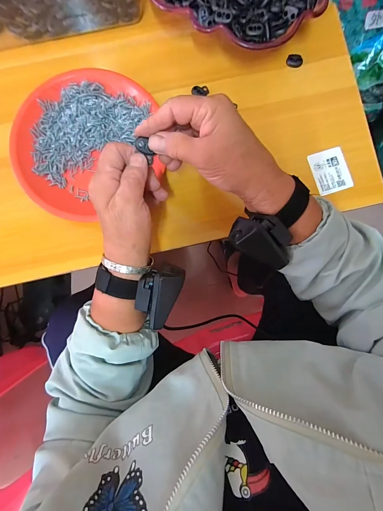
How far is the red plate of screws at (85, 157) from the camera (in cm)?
33.1
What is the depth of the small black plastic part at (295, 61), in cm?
35.6
